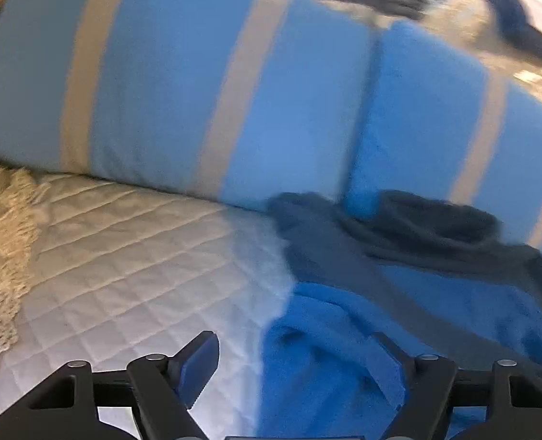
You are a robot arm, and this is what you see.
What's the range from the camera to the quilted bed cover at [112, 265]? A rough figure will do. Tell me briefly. 40 cm from the camera.
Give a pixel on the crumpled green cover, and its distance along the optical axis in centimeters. This photo doesn't show any crumpled green cover.
